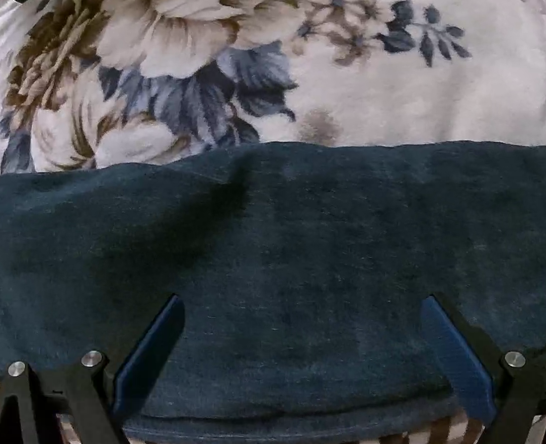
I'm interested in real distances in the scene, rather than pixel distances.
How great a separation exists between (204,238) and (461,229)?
140 millimetres

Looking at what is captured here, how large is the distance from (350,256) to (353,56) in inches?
4.89

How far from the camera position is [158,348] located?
9.0 centimetres

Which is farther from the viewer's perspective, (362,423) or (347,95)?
(347,95)

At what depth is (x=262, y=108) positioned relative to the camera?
0.176m

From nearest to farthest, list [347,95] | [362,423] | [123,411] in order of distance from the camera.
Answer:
[123,411], [362,423], [347,95]

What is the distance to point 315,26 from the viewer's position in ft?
0.567

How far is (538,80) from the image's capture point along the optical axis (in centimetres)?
14.4

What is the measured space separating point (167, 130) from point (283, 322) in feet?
0.446

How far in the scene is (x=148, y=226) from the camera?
6.17 inches

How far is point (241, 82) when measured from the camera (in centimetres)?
17.8

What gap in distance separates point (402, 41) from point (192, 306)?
20.8 centimetres

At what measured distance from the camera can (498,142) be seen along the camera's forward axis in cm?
15.0

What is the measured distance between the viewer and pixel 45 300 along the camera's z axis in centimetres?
15.4

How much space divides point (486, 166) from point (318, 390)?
0.525ft

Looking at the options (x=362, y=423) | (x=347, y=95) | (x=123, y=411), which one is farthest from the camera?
(x=347, y=95)

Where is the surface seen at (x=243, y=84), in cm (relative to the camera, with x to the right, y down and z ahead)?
(-2.0, -8.6, 17.8)

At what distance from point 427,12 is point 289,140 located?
0.467 feet

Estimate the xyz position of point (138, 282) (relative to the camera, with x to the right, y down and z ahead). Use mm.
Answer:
(-74, 33, 155)

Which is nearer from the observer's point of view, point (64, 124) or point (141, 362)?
point (141, 362)

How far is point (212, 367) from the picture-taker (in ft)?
0.488

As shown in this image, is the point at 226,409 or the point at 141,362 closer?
the point at 141,362

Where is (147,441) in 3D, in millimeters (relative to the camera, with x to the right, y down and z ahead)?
(-92, 154, 159)
